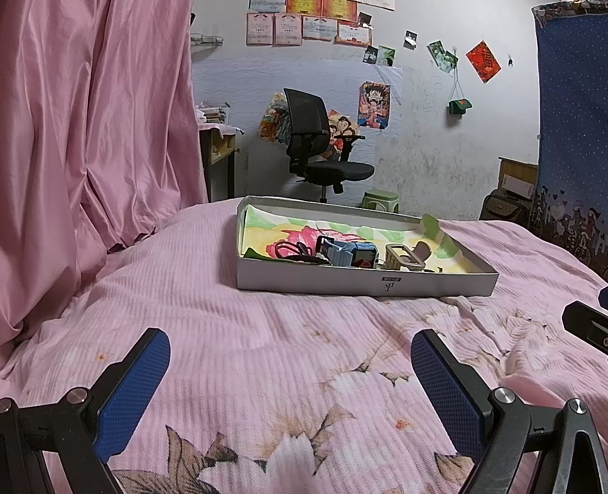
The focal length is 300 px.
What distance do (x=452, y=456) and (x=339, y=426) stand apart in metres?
0.063

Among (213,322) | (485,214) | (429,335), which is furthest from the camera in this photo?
(485,214)

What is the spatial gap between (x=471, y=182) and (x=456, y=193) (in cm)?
19.6

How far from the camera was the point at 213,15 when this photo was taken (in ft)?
5.496

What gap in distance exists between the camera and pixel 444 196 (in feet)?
7.830

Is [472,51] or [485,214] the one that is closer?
[485,214]

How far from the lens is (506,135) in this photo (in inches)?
88.42

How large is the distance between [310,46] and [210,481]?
2.355m

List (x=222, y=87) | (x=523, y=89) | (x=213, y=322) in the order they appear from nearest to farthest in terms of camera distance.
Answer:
(x=213, y=322)
(x=222, y=87)
(x=523, y=89)

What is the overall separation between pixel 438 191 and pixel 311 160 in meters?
1.135

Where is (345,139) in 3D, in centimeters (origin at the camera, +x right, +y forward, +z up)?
(30.2, 206.7, 76.3)

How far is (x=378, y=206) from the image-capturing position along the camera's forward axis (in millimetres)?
2067

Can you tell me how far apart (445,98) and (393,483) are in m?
2.637

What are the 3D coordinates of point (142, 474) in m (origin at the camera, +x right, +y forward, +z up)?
(-0.072, 0.094, -0.104)

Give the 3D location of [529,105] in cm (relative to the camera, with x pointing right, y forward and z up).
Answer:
(225.2, 215.4, 138.9)

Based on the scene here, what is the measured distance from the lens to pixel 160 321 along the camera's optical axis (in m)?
0.216

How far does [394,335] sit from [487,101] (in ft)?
9.195

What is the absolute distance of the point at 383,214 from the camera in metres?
0.556

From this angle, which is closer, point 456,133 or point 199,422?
point 199,422

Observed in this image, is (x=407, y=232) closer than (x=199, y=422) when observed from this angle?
No

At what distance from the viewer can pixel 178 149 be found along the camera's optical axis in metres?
0.940

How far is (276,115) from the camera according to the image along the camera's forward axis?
79.79 inches

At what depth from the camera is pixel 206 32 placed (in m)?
1.719
